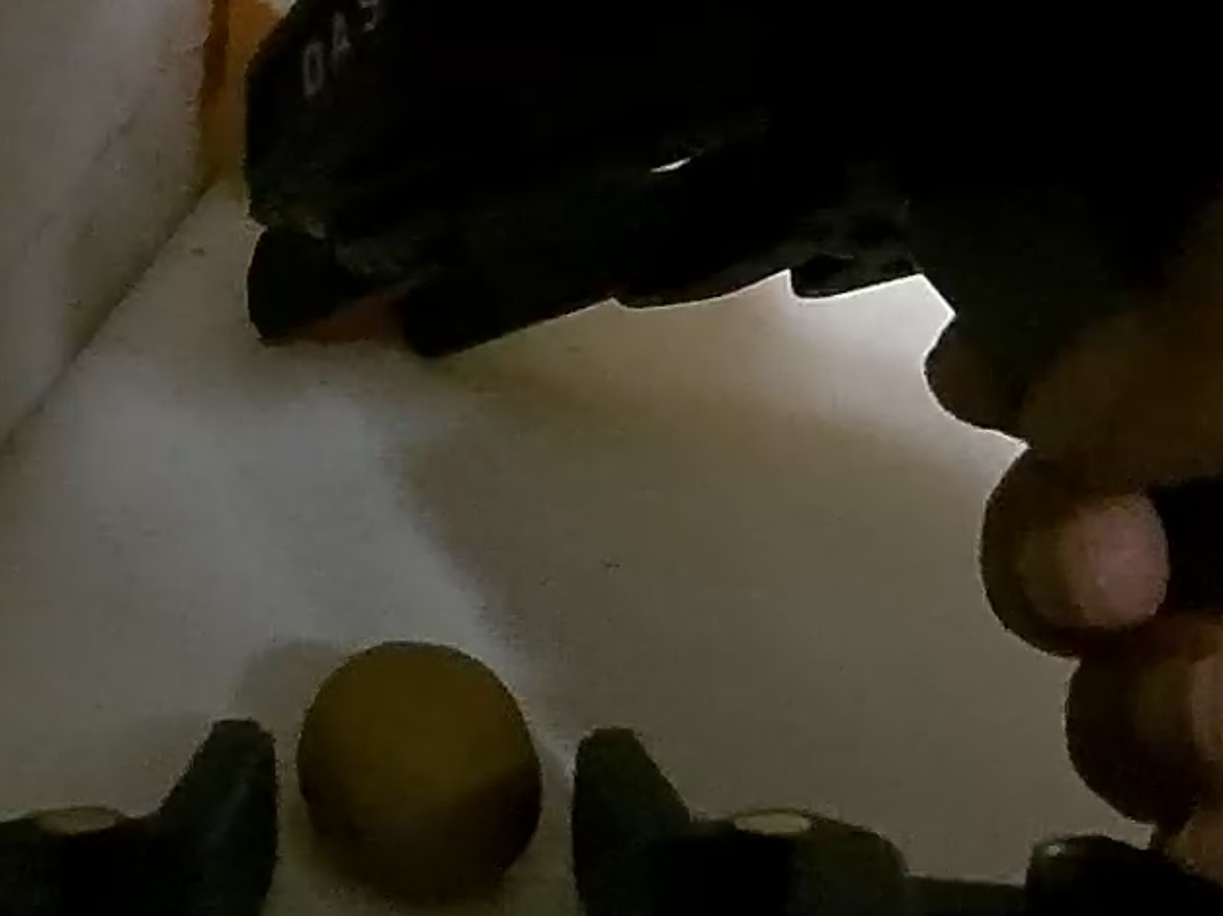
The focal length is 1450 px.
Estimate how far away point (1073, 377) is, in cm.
10.8
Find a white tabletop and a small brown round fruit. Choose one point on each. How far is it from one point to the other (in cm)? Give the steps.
White tabletop: pixel (723, 543), depth ≈ 22.2 cm
Small brown round fruit: pixel (421, 797), depth ≈ 15.4 cm
Difference in the image plane ≈ 5.2 cm
Depth difference = 22.2 − 15.4 = 6.8 cm
Distance = √(difference in the image plane² + depth difference²) = √(5.2² + 6.8²) = 8.6 cm
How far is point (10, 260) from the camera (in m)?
0.19
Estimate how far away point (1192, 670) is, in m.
0.10
